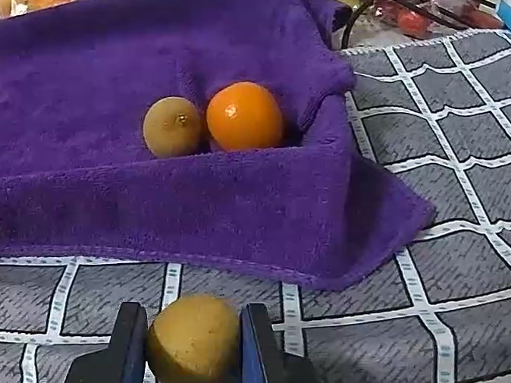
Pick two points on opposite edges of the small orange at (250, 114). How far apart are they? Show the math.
Actual size ≈ 3.2 cm
Opposite edges: (205, 118), (281, 112)
Size in pixels = √((281 − 205)² + (118 − 112)²) = 76 px
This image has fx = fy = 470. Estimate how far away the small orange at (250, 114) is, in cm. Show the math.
Depth = focal length × actual size ÷ size in pixels = 470 × 3.2 ÷ 76 = 19.8 cm
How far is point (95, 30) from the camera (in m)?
0.323
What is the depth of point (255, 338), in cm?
10.0
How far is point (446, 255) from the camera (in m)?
0.152
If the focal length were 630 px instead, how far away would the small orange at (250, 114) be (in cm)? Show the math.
Depth = focal length × actual size ÷ size in pixels = 630 × 3.2 ÷ 76 = 26.5 cm
